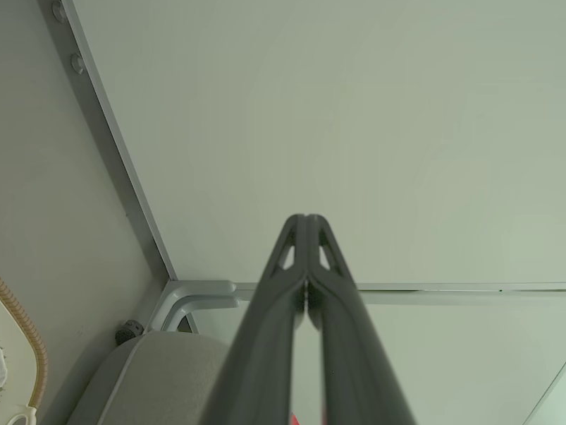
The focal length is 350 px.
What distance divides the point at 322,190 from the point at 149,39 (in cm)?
38.3

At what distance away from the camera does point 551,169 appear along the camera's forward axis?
1.881 feet

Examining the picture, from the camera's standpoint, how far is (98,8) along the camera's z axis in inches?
20.08

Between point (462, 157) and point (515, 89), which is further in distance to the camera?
point (462, 157)

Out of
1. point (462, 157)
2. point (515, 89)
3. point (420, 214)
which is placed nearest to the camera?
point (515, 89)

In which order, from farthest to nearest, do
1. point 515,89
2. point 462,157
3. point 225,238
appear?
point 225,238 > point 462,157 > point 515,89

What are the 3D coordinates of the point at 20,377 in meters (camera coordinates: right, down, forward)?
(-0.289, 0.181, 0.378)

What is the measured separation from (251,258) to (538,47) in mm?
643

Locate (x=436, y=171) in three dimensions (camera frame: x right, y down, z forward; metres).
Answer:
(0.276, -0.073, 0.607)

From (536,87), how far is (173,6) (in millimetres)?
559

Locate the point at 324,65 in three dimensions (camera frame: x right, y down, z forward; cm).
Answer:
(6.5, -22.8, 52.6)

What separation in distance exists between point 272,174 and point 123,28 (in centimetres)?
33.2

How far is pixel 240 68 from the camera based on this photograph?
0.540 meters

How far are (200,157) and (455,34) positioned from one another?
1.515 feet

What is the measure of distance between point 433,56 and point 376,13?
10.7 centimetres

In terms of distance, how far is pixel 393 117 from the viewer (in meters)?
0.560

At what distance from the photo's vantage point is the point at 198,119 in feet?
1.969

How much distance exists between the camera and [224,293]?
2.811 ft

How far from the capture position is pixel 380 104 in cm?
55.0

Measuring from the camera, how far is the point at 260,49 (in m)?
0.521

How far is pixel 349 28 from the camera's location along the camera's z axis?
49.2cm

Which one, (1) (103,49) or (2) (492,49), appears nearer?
(2) (492,49)

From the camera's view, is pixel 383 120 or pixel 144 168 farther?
pixel 144 168
